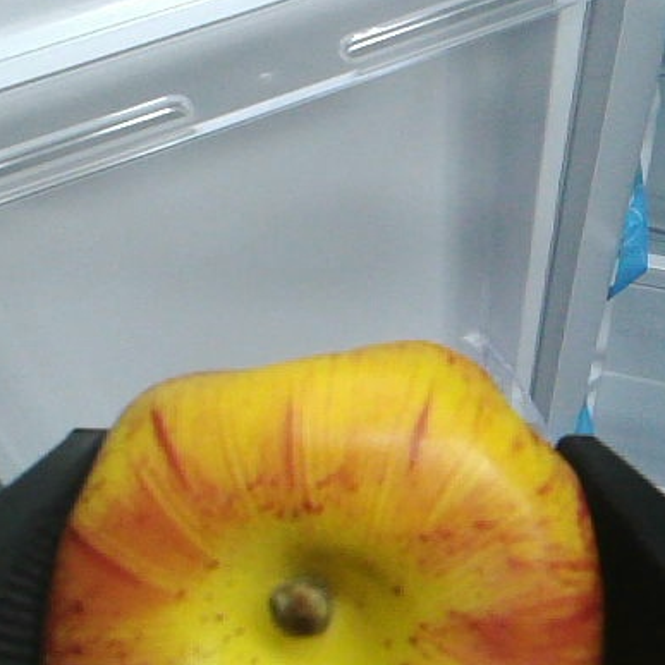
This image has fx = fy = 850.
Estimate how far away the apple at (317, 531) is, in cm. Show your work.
Actual size ≈ 5.8 cm
Edge pixels: (64, 531), (591, 531)
Apparent size = 591 - 64 = 527 px
Depth = focal length * actual size / apparent size = 850 * 5.8 / 527 = 9.4 cm
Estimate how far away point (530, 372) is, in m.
0.571
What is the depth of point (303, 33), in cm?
29.5
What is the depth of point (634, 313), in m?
1.203
